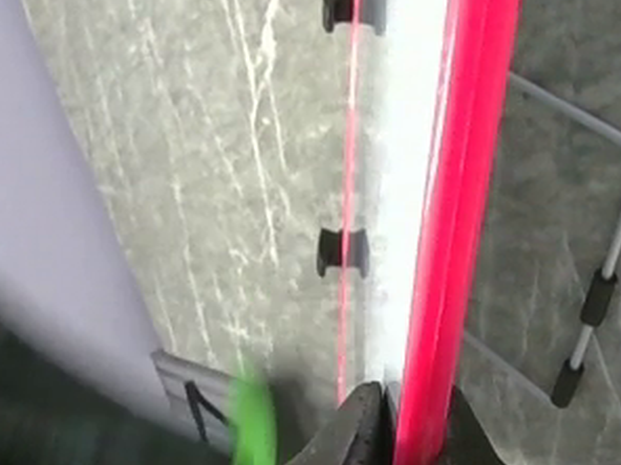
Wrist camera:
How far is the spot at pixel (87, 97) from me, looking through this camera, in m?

~0.764 m

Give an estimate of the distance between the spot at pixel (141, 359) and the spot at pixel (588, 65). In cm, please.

~67.4 cm

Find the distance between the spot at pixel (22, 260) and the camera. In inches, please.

~32.8 in

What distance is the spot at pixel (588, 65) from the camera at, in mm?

~311 mm

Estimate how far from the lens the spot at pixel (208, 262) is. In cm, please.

~69.2 cm

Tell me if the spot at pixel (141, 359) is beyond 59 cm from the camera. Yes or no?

yes

